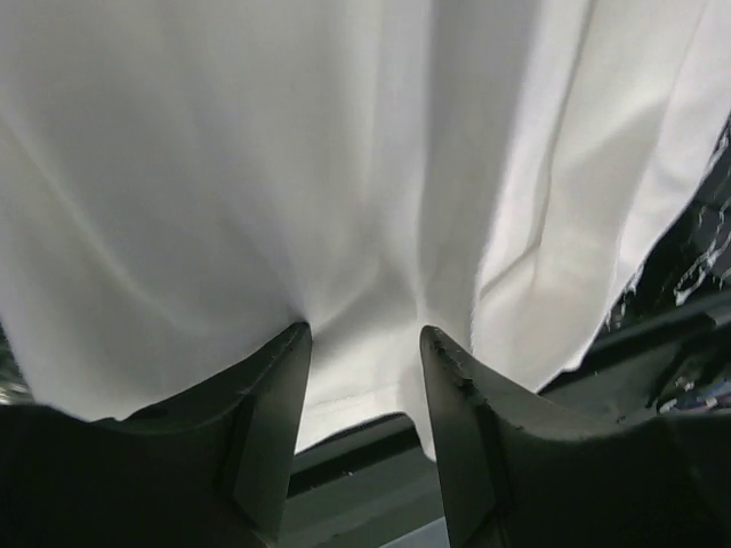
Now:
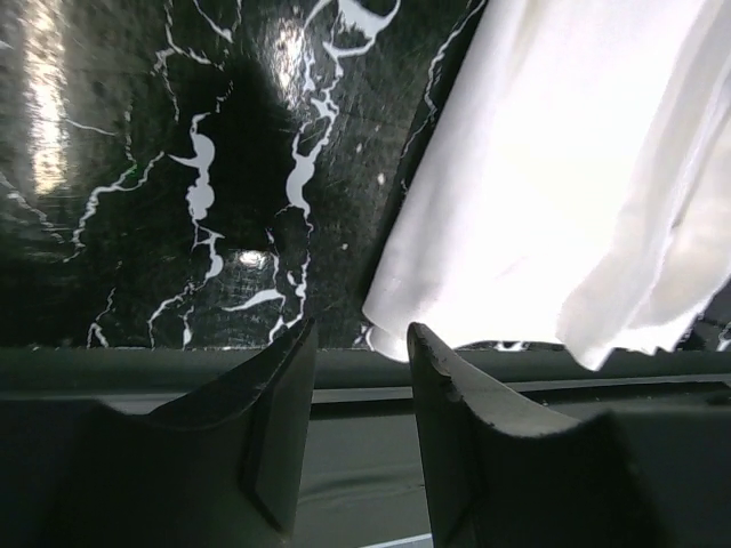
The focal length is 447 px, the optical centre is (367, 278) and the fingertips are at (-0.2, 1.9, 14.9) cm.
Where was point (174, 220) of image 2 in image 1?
out of view
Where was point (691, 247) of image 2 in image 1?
[557, 283]
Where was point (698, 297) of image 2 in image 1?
[579, 339]
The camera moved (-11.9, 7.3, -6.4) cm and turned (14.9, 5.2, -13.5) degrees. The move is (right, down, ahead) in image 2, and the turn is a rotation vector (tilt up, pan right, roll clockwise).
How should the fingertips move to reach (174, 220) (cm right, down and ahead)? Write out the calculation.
Match in image 1: out of view, so can't triangulate
Depth ≈ 14.9 cm
Right of the camera = (x - centre x) * depth / focal length = (174 - 367) * 14.9 / 447 = -6.4 cm
Down from the camera = (y - centre y) * depth / focal length = (220 - 278) * 14.9 / 447 = -1.9 cm
Offset = (right, down, depth) - fingertips = (-6.4, -1.9, 14.9) - (-0.2, 1.9, 14.9) = (-6.2, -3.8, 0.0) cm
Between the fingers? no
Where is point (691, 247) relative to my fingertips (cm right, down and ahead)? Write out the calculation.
Match in image 1: (557, 283)
Lens distortion: small
Without the rotation = (557, 283) rotated by (-14.9, -5.2, 13.5) degrees = (499, 440)
Parallax in y = 440 - 247 = 193 px
Pixels from centre = 440 - 278 = 162 px
Depth = (focal length * move down - pixels from centre * move ahead) / parallax = (447 * 7.3 - 162 * (-6.4)) / 193 = (3263.1 - (-1036.8)) / 193 = 4299.9 / 193 = 22.3 cm
Right of the camera ≈ 16.4 cm
Down from the camera ≈ -1.6 cm
Offset = (right, down, depth) - fingertips = (16.4, -1.6, 22.3) - (-0.2, 1.9, 14.9) = (16.6, -3.5, 7.4) cm
Between the fingers? no
